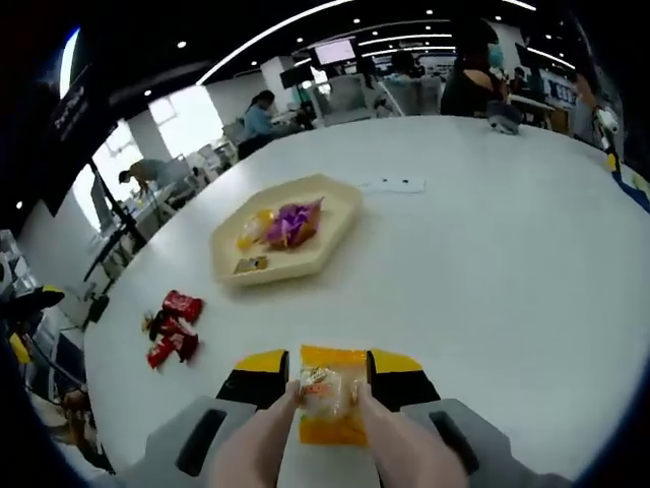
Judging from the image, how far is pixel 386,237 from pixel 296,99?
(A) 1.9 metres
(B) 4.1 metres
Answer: B
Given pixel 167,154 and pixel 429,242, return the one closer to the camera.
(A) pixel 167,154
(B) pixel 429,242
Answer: B
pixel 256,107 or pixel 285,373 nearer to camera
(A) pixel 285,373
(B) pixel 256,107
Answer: A
